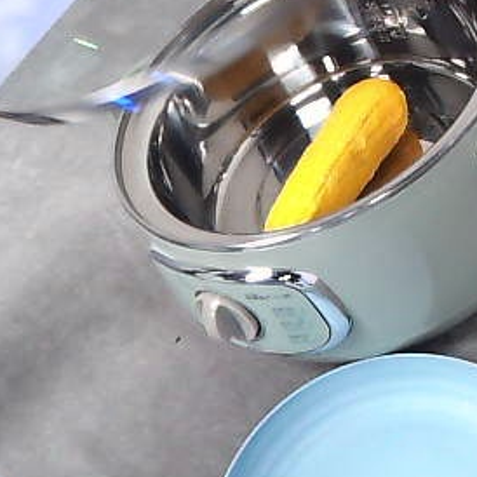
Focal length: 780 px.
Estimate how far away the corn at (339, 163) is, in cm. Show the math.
Actual size: about 4.0 cm
Edge pixels: (312, 145), (367, 181)
Apparent size = sqrt((367 - 312)^2 + (181 - 145)^2) = 66 px
Distance from the camera = focal length * actual size / apparent size = 780 * 4.0 / 66 = 47.3 cm
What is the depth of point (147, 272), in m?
0.617
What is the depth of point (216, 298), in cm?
41.6
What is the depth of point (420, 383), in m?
0.434
